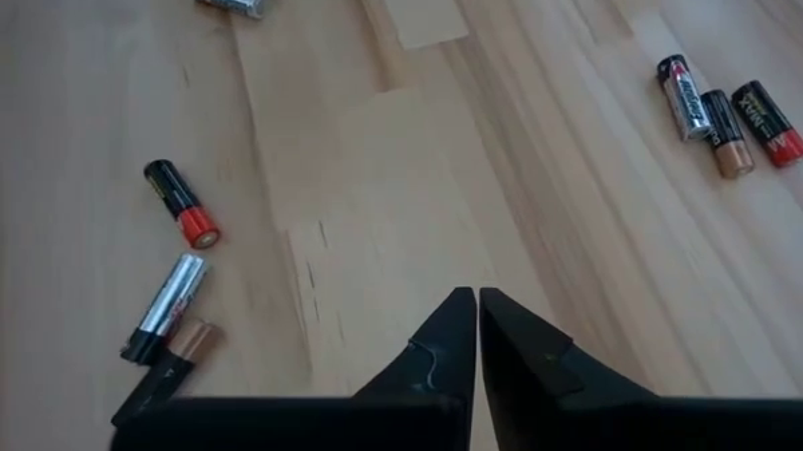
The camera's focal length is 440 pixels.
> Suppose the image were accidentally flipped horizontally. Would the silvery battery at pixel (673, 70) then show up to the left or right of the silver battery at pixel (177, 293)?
left
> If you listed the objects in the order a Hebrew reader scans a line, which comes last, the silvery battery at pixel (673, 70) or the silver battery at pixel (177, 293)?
the silver battery
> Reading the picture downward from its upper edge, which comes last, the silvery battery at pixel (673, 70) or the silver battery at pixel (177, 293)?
the silver battery
